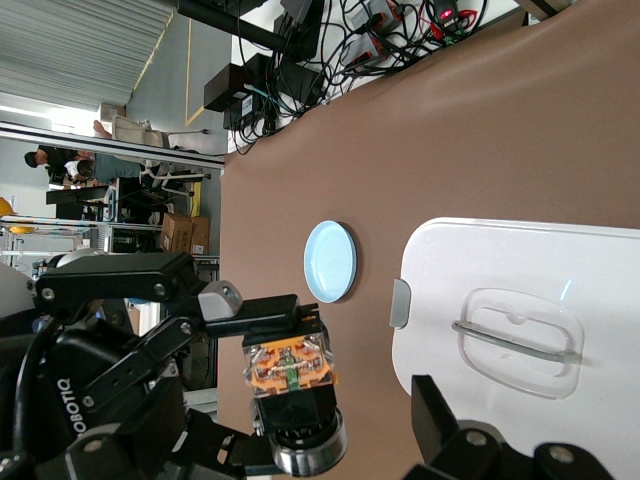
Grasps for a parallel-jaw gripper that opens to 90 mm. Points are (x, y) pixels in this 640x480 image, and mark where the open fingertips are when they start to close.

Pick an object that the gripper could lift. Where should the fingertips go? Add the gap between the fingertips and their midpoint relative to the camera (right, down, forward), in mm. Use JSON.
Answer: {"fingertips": [[507, 351], [511, 323]], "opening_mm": 28, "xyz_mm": [185, 95, 381]}

